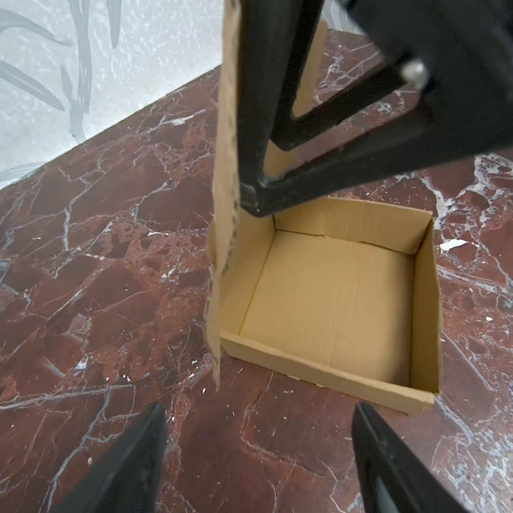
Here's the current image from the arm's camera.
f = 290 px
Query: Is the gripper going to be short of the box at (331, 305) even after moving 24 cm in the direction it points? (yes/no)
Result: No.
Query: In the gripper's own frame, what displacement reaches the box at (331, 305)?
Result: Right: 6.8 cm, down: 7.7 cm, forward: 16.3 cm.
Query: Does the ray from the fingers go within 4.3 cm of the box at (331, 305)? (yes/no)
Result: No.
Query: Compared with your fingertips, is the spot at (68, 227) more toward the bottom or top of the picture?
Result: Top.
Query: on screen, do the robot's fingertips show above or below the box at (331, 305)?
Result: Below.
